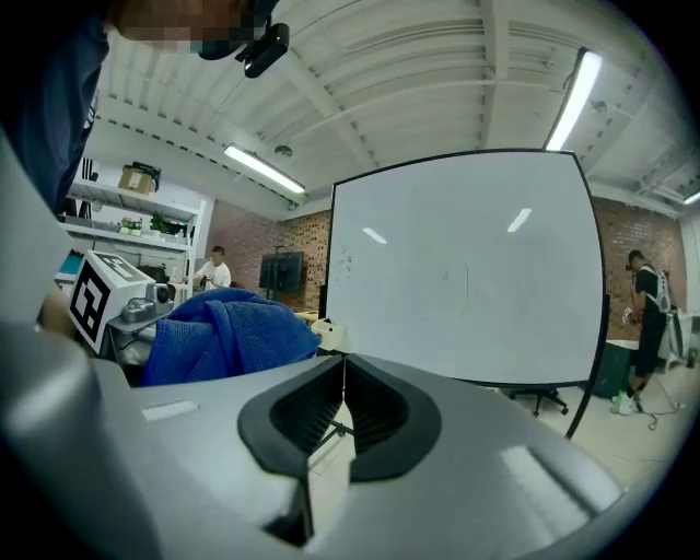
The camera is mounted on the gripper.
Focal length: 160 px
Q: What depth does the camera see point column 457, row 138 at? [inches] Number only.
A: 50.7
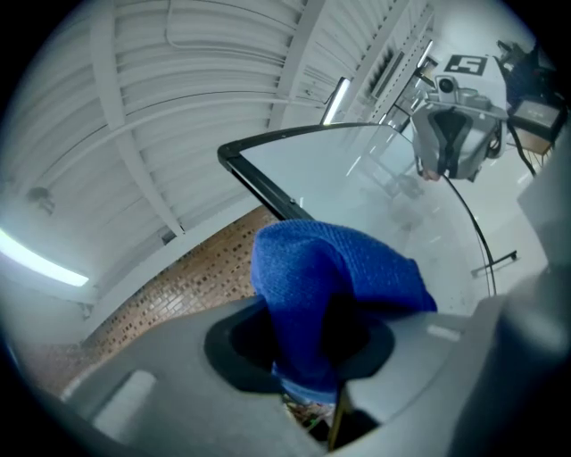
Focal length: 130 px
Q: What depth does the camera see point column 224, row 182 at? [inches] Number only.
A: 62.7
